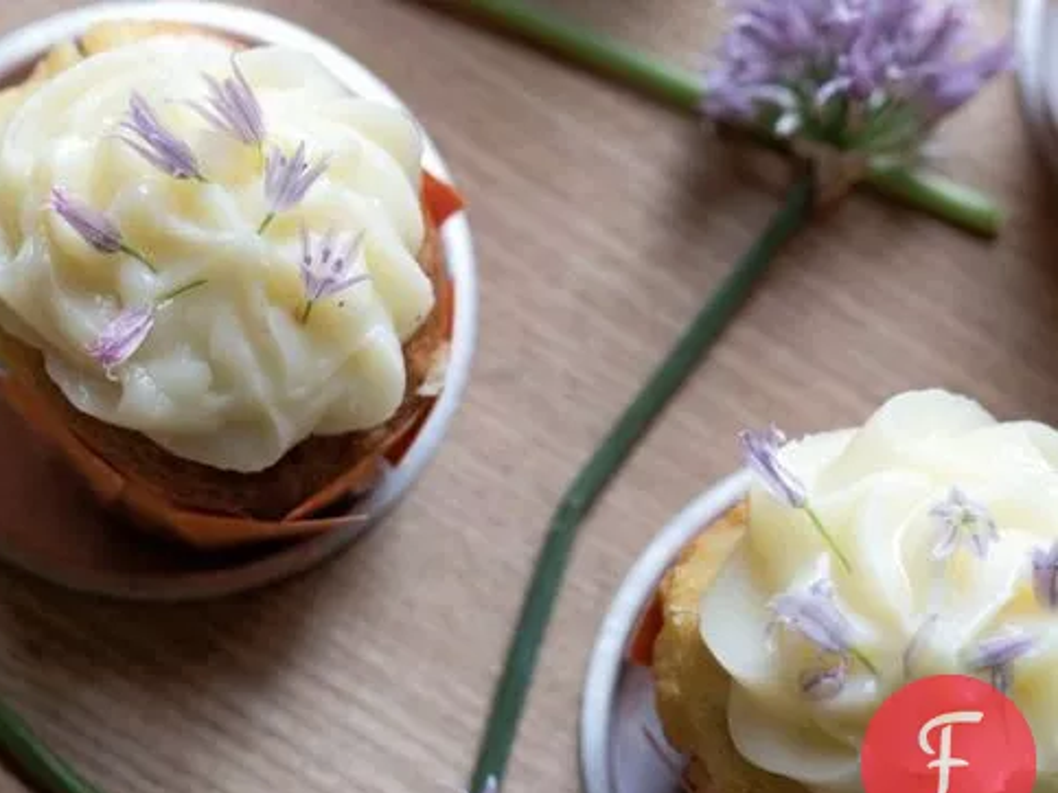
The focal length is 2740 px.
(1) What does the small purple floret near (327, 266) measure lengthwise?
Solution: About 1.2 cm.
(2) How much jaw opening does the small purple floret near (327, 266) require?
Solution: About 0.7 cm.
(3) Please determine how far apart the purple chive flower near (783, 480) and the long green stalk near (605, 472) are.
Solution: About 5.4 cm.
